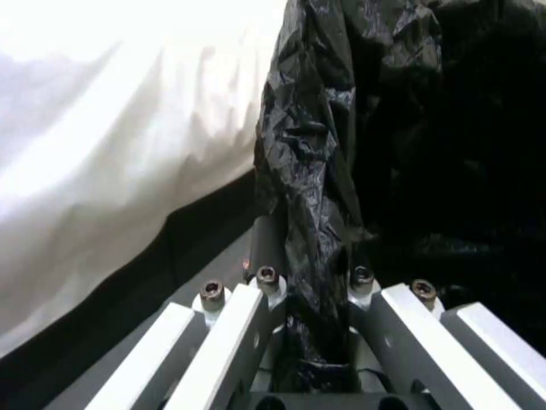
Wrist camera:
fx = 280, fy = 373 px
Question: Depth-wise, the spot at pixel (36, 85) or the spot at pixel (123, 226): which comes first?
1. the spot at pixel (123, 226) 2. the spot at pixel (36, 85)
Answer: 2

Question: Depth-wise, the spot at pixel (151, 47) or the spot at pixel (24, 295): which comes first?
1. the spot at pixel (151, 47) 2. the spot at pixel (24, 295)
Answer: 2

Question: What's the length of the vector from the spot at pixel (123, 226) to the spot at pixel (36, 85)?
1. 109 millimeters 2. 57 millimeters 3. 30 millimeters
Answer: 1

Question: distance camera the spot at pixel (37, 123)
1. 188 millimeters 2. 393 millimeters 3. 822 millimeters
Answer: 1

Question: Depth of the spot at pixel (47, 114) from the viewer?
1. 350 millimeters 2. 1173 millimeters 3. 641 millimeters 4. 192 millimeters
Answer: 4

Question: Depth estimate for the spot at pixel (54, 83), please.
1. 194 millimeters 2. 362 millimeters
Answer: 1

